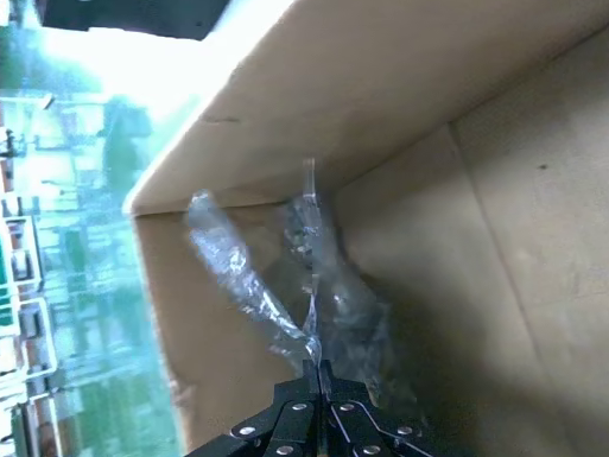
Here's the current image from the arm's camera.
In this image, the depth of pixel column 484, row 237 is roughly 26.9 cm.
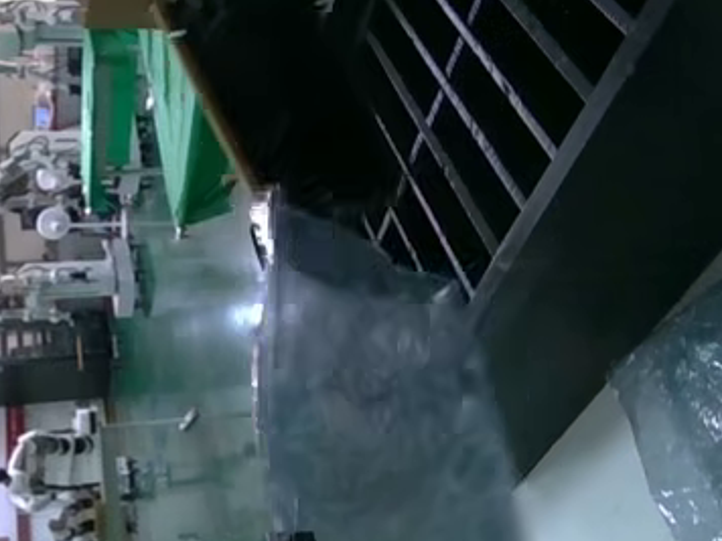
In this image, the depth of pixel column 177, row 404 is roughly 563.1 cm.
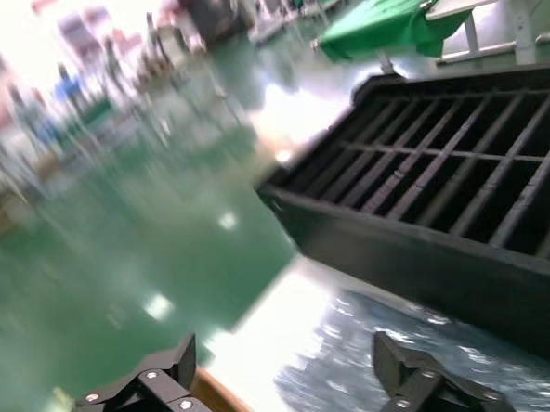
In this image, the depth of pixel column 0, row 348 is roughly 277.6 cm.
